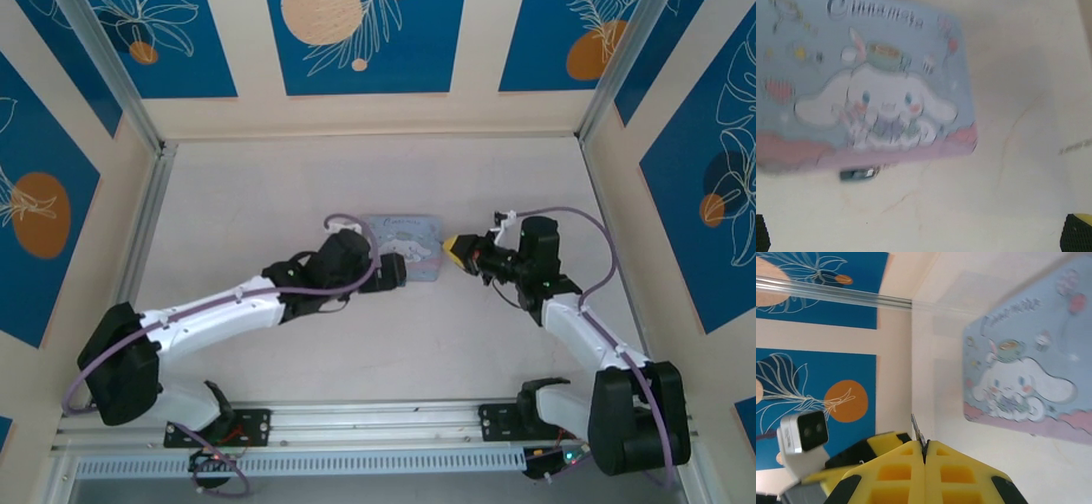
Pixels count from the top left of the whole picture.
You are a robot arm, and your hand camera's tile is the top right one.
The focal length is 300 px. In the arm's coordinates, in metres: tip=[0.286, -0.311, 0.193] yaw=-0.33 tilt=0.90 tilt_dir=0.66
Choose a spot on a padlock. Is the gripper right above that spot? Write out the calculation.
Padlock: pixel (858, 175)
Going straight down, the gripper lands at: (787, 213)
Error right in the image ~ 0.057 m
Error up in the image ~ 0.031 m
Image right, in the arm's axes = (cos(yaw), sin(yaw)) = (cos(-0.33), sin(-0.33)) = (0.946, -0.324)
Image up, in the arm's axes = (-sin(yaw), cos(yaw)) = (0.324, 0.946)
Move = error right * image right + error up * image up = 0.057 * (0.946, -0.324) + 0.031 * (0.324, 0.946) = (0.064, 0.011) m
Target = tip + move = (0.286, -0.311) + (0.064, 0.011) = (0.350, -0.300) m
Length of the move = sqrt(0.064**2 + 0.011**2) = 0.065 m
Lined up (within 0.02 m)? 0.065 >= 0.02, so no
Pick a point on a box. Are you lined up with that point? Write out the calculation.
Box: pixel (862, 83)
Going straight down, the gripper lands at: (787, 213)
Error right in the image ~ 0.026 m
Error up in the image ~ 0.088 m
Image right, in the arm's axes = (cos(yaw), sin(yaw)) = (cos(-0.33), sin(-0.33)) = (0.946, -0.324)
Image up, in the arm's axes = (-sin(yaw), cos(yaw)) = (0.324, 0.946)
Move = error right * image right + error up * image up = 0.026 * (0.946, -0.324) + 0.088 * (0.324, 0.946) = (0.053, 0.075) m
Target = tip + move = (0.286, -0.311) + (0.053, 0.075) = (0.339, -0.236) m
Length of the move = sqrt(0.053**2 + 0.075**2) = 0.092 m
Lined up (within 0.02 m)? 0.092 >= 0.02, so no
